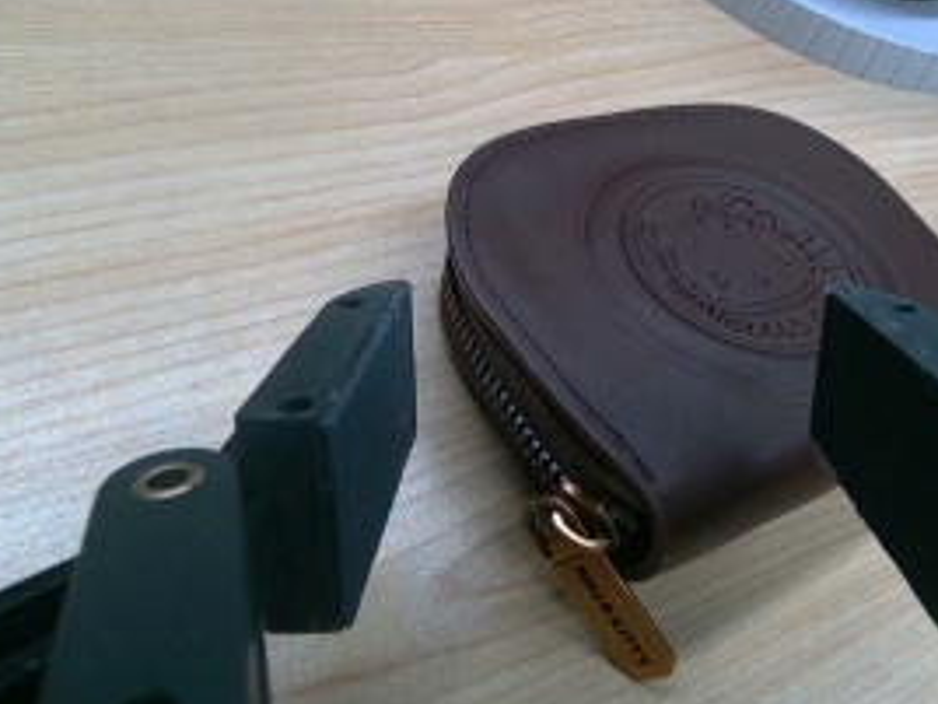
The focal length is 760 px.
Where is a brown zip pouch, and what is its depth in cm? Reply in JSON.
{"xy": [659, 229], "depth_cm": 14.3}
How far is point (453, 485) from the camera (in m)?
0.133
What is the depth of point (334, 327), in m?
0.085
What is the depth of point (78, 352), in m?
0.131
